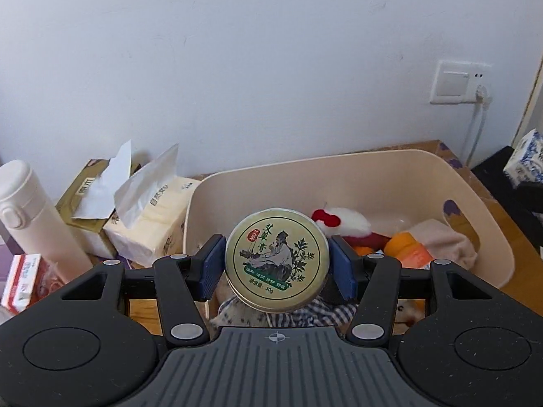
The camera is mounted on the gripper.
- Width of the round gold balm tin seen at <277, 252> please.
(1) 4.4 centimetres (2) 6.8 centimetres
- (1) 4.4 centimetres
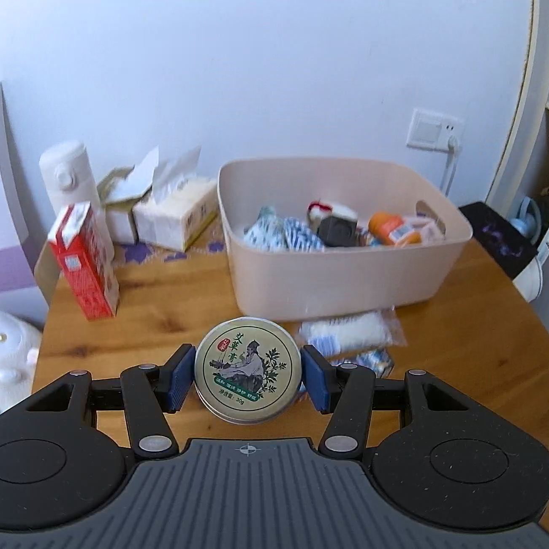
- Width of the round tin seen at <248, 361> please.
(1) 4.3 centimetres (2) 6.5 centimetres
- (1) 4.3 centimetres
